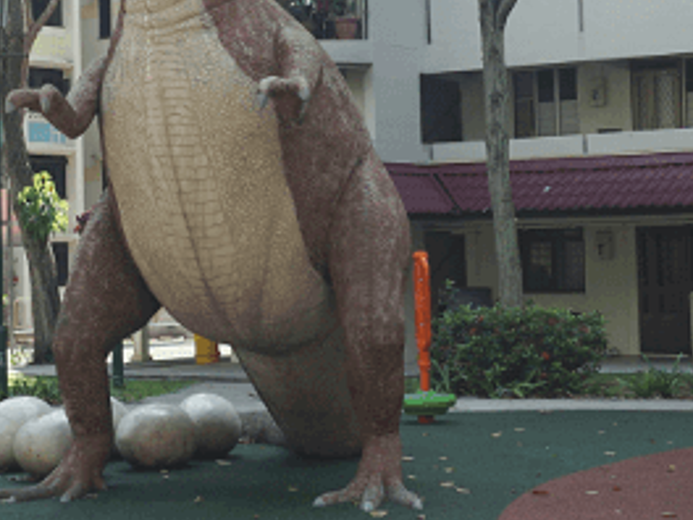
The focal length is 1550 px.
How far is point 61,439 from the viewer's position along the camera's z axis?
9212mm

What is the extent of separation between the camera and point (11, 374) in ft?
75.1

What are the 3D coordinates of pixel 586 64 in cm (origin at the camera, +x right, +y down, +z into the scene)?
(404, -330, 2610)

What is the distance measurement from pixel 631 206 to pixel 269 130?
1618 centimetres

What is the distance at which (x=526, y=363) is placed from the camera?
16.6 m

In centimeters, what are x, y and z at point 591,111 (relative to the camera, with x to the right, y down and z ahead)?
(412, -250, 2610)

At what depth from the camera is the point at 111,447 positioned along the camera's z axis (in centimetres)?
906

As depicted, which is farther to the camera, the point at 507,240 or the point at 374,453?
the point at 507,240

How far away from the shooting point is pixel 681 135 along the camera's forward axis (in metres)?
24.9

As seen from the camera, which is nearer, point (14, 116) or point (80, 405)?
point (80, 405)

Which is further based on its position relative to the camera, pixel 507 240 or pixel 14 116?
pixel 14 116

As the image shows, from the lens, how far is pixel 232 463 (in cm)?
1012

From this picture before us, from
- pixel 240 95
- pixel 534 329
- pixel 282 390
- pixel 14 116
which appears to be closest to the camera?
pixel 240 95

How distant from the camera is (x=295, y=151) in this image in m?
8.08

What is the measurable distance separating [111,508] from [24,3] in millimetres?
17769

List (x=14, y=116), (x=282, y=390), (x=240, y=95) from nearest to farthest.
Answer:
(x=240, y=95), (x=282, y=390), (x=14, y=116)

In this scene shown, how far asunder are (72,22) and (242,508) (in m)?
33.2

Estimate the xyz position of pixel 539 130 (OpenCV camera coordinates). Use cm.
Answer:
(330, -223, 2657)

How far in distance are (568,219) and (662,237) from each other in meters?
1.96

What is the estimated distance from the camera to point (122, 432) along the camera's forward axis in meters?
9.76

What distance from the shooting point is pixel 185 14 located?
7.82 metres

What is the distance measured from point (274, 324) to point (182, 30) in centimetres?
168

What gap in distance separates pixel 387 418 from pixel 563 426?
4.90 m
